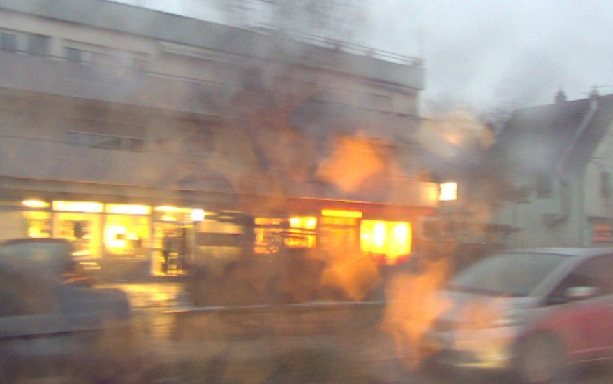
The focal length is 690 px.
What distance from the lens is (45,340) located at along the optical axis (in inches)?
190

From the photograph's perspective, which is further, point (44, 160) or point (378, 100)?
point (378, 100)

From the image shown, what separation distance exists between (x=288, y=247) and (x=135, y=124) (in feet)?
54.6

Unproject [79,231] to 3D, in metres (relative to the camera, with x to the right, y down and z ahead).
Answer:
(-9.69, 1.62, 28.56)

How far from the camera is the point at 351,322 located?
11.4m

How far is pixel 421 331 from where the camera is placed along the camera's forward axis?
8.05 metres

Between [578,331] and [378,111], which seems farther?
[378,111]

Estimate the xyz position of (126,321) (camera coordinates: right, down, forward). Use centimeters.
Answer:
(-142, 98, 527)

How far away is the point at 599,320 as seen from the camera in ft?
27.3

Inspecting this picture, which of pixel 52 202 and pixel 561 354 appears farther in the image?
pixel 52 202

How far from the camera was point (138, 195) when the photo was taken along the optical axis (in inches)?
1038

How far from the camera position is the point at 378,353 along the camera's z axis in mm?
8962

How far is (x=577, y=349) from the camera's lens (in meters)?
8.08

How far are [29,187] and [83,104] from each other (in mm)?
3642

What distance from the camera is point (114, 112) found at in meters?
26.0

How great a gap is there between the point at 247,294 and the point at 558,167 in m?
36.4

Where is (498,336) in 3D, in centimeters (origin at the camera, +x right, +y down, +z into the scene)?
(203, 148, 749)

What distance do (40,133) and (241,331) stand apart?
17.0m

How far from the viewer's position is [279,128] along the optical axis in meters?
7.25

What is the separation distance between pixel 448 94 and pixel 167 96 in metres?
13.8

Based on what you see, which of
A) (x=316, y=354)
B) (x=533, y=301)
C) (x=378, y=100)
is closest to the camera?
(x=316, y=354)

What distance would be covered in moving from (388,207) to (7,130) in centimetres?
1698

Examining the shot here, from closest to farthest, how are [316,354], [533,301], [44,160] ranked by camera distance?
[316,354], [533,301], [44,160]
